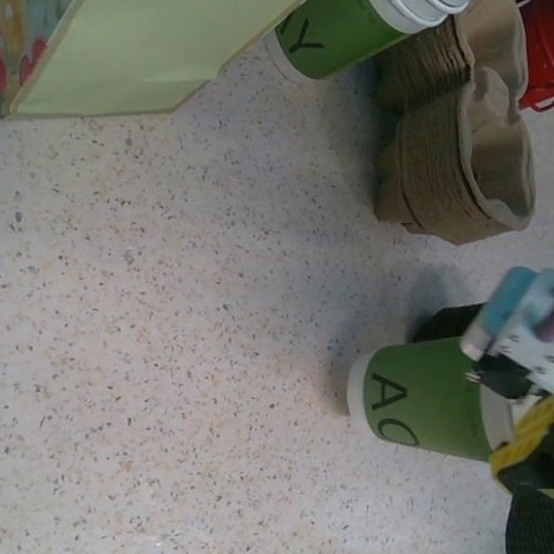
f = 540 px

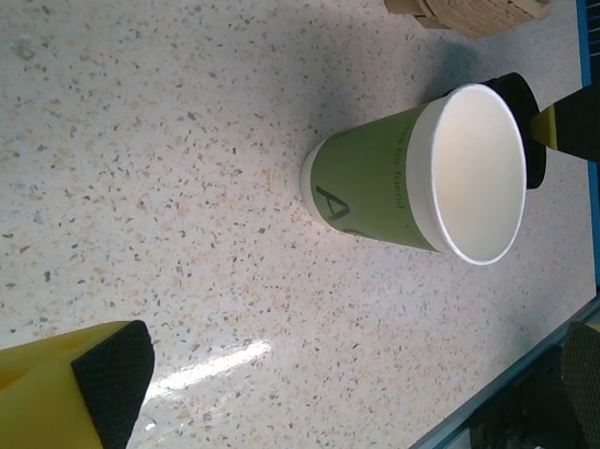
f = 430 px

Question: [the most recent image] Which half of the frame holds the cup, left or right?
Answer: Right

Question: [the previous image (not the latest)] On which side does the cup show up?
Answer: Right

